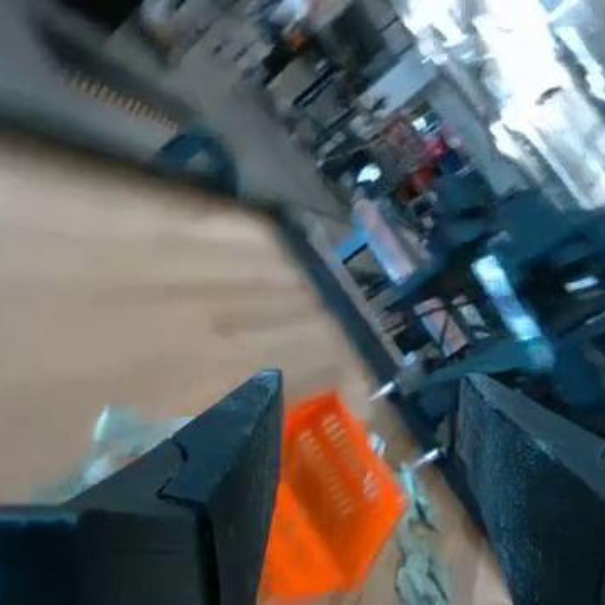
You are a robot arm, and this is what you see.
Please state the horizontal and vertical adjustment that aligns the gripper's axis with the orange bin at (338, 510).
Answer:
0.4 centimetres left and 25.6 centimetres down
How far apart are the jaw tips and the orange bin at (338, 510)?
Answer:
37.2 centimetres
